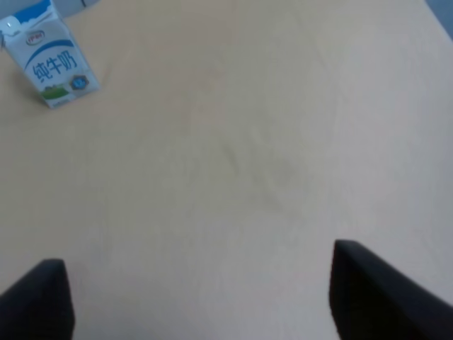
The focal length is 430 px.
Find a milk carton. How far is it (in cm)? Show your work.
Pixel: (51, 60)
Opposite edges: (22, 69), (74, 39)
Span in the image = √((74 - 22)² + (69 - 39)²) = 60 px
Physical span ≈ 6.3 cm
Distance = focal length × physical span / span in the image = 430 × 6.3 / 60 = 45.1 cm
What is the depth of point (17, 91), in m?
0.533
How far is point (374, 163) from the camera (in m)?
0.421
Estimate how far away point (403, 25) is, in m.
0.501
